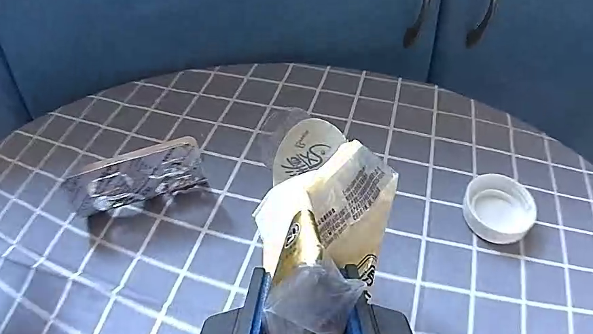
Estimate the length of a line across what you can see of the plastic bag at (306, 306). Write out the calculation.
Physical size ~ 2.6 cm
Edge pixels: (264, 322), (365, 285)
Apparent size = sqrt((365 - 264)**2 + (322 - 285)**2) = 108 px
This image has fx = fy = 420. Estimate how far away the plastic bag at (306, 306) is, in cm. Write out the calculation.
Depth = focal length * physical size / apparent size = 420 * 2.6 / 108 = 10.1 cm
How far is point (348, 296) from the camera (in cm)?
9.7
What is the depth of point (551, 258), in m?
0.188
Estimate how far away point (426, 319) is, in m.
0.170
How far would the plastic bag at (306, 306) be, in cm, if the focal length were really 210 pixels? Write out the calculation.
Depth = focal length * physical size / apparent size = 210 * 2.6 / 108 = 5.1 cm
